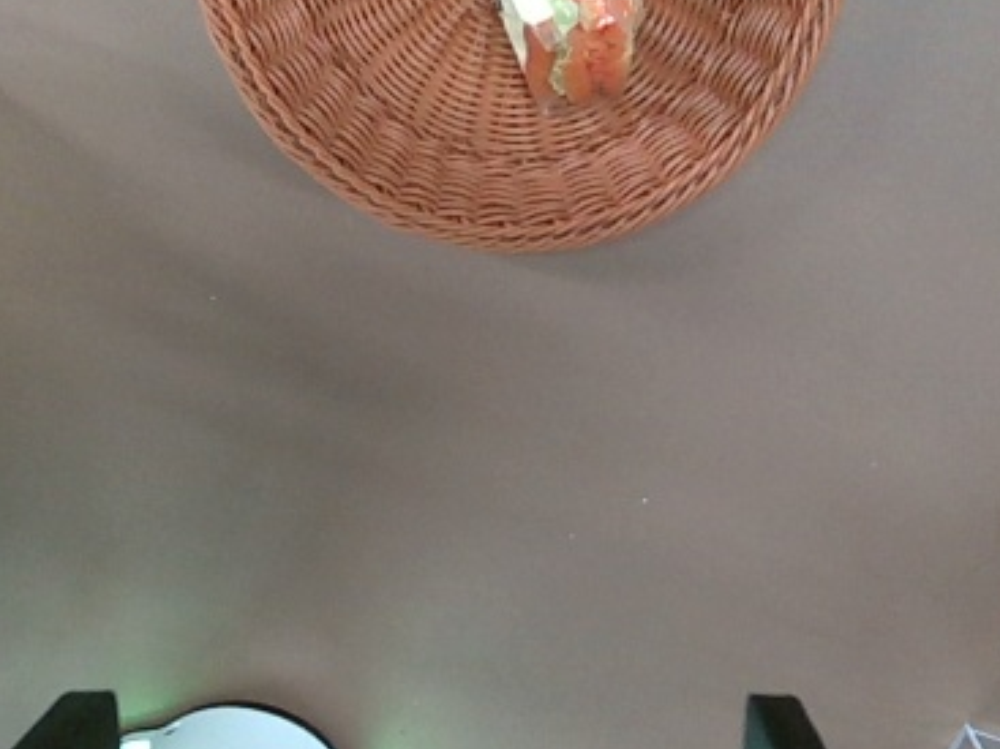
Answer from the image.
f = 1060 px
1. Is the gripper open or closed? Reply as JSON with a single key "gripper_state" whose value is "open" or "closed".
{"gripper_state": "open"}
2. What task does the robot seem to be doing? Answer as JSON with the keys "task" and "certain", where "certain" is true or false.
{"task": "possibly picking up or placing items in a woven basket", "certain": false}
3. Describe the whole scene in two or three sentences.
A round, reddish-brown woven basket sits on a plain grey-brown surface at the top of the view, with a small orange, white and green item in what looks like clear wrapping inside it. Two dark gripper fingertips show at the bottom edge, with part of a pale, dark-rimmed rounded object beside the left one. A bit of something clear or pale with sharp edges peeks in at the bottom right corner.
4. Side of the basket at pixel x=325, y=1 with respect to the end effector: left or right? Answer in JSON.
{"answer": "left"}
